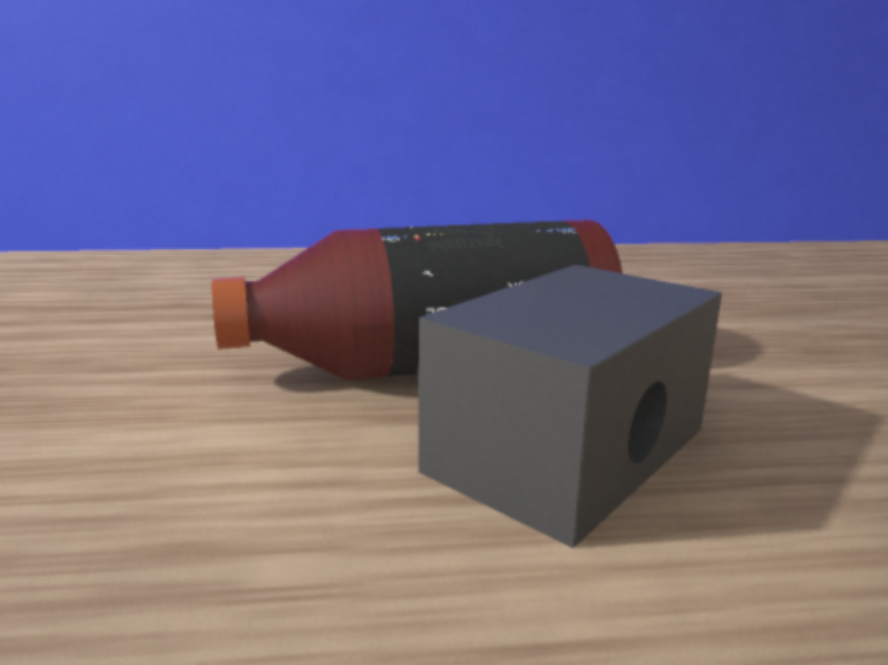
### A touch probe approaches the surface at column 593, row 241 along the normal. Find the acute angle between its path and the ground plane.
57 degrees

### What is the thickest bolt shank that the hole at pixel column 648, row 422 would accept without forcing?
2.7 centimetres

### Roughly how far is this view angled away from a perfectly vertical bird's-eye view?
70 degrees

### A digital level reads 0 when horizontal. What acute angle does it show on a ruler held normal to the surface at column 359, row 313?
11 degrees

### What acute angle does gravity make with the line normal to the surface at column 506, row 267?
53 degrees

